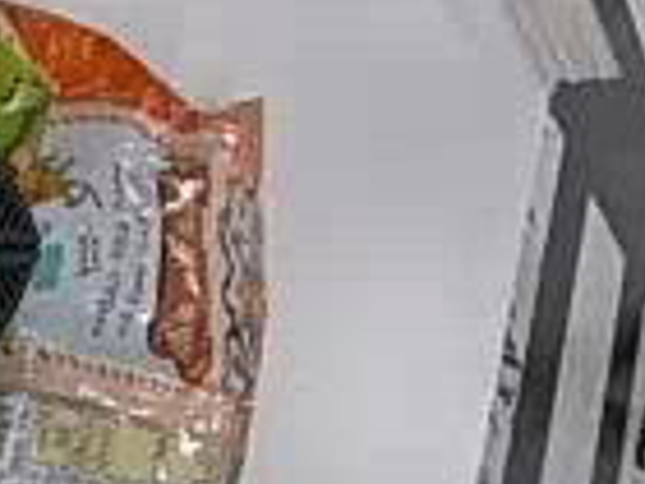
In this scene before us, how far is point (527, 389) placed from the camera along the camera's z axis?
9.397 feet

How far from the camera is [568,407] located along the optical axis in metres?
3.224

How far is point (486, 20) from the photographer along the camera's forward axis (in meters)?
0.549

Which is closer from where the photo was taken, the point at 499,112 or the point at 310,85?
the point at 310,85

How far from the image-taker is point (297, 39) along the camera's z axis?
15.30 inches

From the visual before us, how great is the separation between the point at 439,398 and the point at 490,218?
0.368 ft

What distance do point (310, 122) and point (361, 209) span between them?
0.184 feet

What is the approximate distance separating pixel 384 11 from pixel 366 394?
0.560 ft

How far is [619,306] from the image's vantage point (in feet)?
12.219

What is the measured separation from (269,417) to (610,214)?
339.2cm

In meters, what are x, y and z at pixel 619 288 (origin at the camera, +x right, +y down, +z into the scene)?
(1.105, 0.171, 3.716)

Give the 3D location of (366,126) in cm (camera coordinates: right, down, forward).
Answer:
(1.9, -5.0, 43.7)

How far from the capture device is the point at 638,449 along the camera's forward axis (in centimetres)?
403.2

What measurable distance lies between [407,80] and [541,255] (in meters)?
2.539

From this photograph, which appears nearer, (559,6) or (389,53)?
(389,53)

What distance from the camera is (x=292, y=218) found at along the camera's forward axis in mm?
387

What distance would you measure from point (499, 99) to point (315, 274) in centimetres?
21.5

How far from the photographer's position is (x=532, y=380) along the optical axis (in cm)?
291.5

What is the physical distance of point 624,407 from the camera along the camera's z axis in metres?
3.862

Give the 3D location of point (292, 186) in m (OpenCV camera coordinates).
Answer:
(-0.012, -0.021, 0.387)
